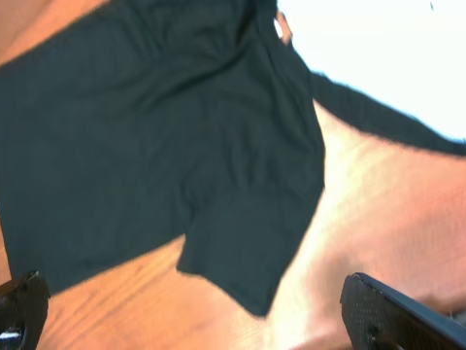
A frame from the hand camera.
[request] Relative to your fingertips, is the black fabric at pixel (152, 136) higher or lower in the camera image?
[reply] Higher.
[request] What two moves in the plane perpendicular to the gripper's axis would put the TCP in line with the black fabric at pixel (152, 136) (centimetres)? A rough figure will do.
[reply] 7 centimetres to the left, 8 centimetres down.
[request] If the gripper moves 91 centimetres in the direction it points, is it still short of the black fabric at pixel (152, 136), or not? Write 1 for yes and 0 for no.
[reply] 0
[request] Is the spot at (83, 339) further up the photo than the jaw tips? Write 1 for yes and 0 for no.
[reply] 0.
